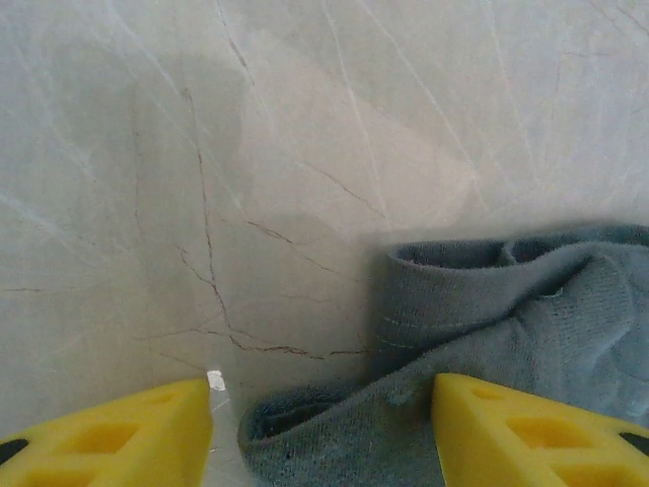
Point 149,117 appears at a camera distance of 2.8 inches.
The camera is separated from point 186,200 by 3.0 inches.
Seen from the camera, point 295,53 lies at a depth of 3.0 inches.
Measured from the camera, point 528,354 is 3.7 inches away.
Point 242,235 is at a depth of 3.2 inches.
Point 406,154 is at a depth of 3.6 inches.
